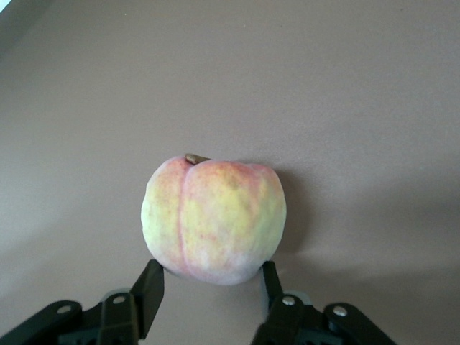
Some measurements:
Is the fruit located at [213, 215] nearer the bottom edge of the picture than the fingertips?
no

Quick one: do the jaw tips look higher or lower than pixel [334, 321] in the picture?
higher

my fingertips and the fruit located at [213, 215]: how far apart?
about 5.6 centimetres

